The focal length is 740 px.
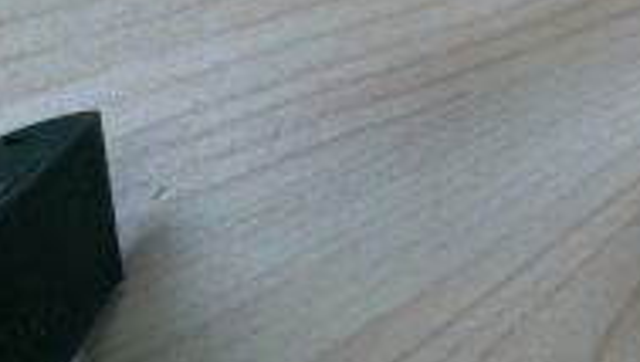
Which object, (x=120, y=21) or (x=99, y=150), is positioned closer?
(x=99, y=150)

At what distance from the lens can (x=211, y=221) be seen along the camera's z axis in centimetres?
10.3

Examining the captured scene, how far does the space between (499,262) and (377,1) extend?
0.046 metres

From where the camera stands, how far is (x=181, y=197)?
104 mm

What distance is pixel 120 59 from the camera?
114 millimetres

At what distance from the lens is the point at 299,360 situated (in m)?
0.095

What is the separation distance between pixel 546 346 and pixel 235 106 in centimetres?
5.5

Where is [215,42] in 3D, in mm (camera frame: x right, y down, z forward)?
(-16, -22, 114)

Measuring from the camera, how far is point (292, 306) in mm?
98

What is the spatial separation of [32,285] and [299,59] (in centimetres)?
5.5

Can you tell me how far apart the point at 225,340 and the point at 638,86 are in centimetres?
7.0

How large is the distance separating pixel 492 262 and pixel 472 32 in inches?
1.45

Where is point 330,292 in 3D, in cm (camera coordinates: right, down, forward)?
(0.2, 1.5, 9.8)

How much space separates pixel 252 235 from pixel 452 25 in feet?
0.147

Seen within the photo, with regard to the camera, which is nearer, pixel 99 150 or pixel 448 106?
pixel 99 150

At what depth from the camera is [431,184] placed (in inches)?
4.04

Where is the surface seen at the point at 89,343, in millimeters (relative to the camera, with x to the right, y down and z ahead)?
(-29, 21, 97)

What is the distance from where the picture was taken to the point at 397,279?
0.098m

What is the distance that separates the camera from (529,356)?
0.093 m

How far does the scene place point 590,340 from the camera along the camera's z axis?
0.306 ft

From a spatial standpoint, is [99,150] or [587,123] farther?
[587,123]
